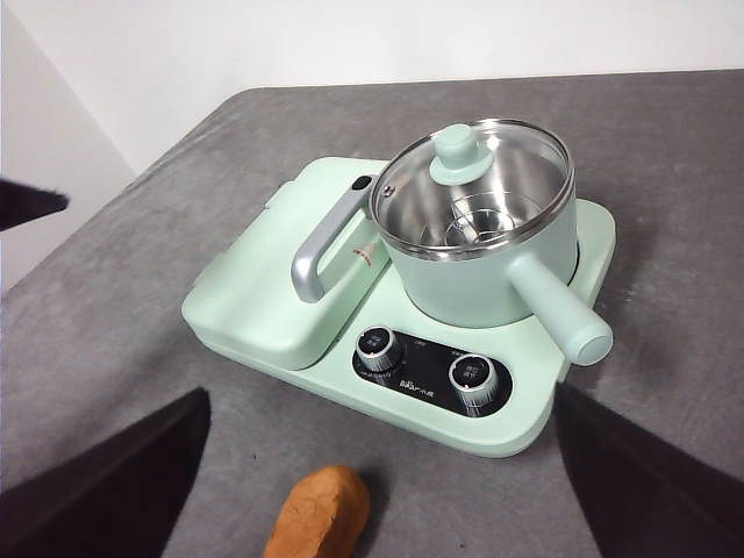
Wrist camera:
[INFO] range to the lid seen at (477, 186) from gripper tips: 31 cm
